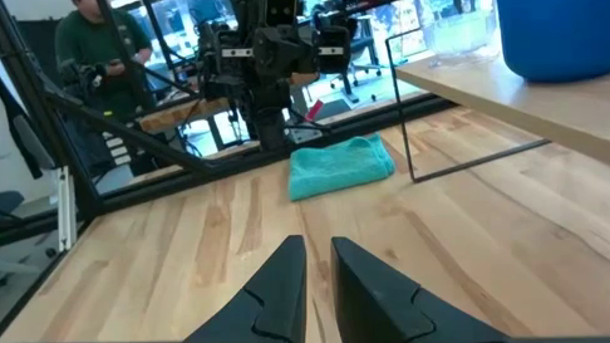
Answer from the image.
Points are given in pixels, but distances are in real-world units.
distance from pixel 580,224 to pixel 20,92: 0.777 m
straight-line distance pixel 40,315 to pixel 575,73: 0.573 m
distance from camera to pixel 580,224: 0.367 m
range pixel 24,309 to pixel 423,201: 0.511 m
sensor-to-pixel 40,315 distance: 0.463 m
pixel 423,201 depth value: 0.477 m
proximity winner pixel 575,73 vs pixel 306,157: pixel 575,73
